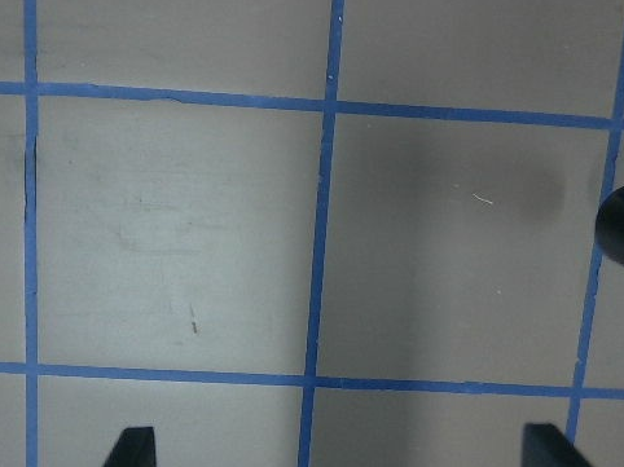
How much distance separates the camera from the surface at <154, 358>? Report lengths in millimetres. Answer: Around 518 millimetres
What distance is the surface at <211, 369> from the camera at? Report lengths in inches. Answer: Around 20.6 inches
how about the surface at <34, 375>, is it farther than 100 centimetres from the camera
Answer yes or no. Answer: No
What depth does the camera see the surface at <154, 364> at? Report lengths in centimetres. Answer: Around 51.9 centimetres
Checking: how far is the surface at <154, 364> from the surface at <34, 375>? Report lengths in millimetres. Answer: Around 105 millimetres
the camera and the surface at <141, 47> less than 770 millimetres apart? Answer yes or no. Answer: Yes
